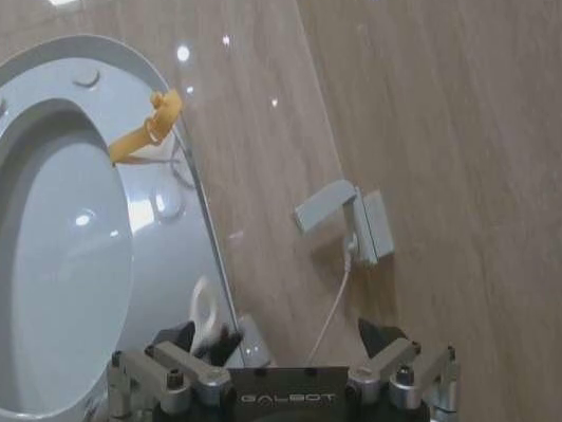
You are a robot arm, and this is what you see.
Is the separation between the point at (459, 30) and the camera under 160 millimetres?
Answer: no
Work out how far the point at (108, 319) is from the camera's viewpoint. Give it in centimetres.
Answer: 39.7 centimetres
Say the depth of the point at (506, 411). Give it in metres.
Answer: 0.395 metres
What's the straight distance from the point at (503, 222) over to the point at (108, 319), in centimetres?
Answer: 44.2 centimetres
